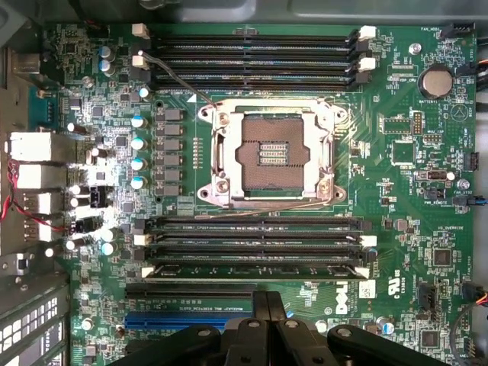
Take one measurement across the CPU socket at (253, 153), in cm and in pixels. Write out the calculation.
Actual size ≈ 8.3 cm
Edges: (211, 153), (333, 154)
Size in pixels = √((333 − 211)² + (154 − 153)²) = 122 px
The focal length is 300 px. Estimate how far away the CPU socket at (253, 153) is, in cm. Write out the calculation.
Distance from the camera = focal length × actual size / size in pixels = 300 × 8.3 / 122 = 20.4 cm
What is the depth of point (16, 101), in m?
0.186
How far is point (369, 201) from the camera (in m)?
0.211
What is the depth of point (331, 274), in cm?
19.0
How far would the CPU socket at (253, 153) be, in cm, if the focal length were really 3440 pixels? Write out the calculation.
Distance from the camera = focal length × actual size / size in pixels = 3440 × 8.3 / 122 = 234.0 cm
